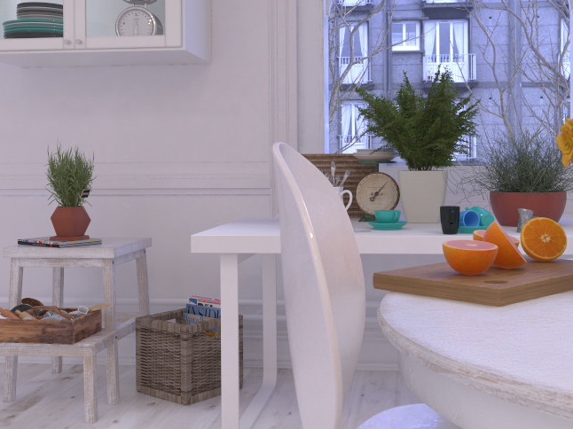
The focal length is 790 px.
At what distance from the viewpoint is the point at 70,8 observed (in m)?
2.90

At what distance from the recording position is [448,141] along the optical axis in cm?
247

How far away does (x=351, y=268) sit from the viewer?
3.77 feet

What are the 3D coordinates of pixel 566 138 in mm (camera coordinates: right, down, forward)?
(442, -119, 1218)

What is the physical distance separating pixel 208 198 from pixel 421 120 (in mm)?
1088

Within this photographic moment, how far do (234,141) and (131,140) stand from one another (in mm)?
436

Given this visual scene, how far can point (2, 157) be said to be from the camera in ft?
11.1

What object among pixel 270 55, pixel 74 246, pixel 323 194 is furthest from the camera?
pixel 270 55

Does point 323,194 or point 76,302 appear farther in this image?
point 76,302

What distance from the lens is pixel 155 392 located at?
2.83m

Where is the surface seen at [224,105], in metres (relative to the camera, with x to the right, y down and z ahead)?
(-0.25, -0.45, 3.23)

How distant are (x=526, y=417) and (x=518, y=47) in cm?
598

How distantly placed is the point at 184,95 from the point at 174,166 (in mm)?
297

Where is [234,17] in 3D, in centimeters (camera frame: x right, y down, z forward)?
(-21, -81, 320)

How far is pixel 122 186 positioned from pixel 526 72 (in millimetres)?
4068

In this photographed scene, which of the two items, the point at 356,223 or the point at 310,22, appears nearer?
the point at 356,223

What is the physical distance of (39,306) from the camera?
2.67 meters

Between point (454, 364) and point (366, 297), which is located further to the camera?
point (366, 297)

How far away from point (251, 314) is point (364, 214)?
716mm

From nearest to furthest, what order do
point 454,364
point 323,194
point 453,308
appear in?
point 454,364, point 453,308, point 323,194

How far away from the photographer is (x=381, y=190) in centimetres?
270

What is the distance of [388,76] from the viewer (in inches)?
252

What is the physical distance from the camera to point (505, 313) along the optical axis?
0.97 m
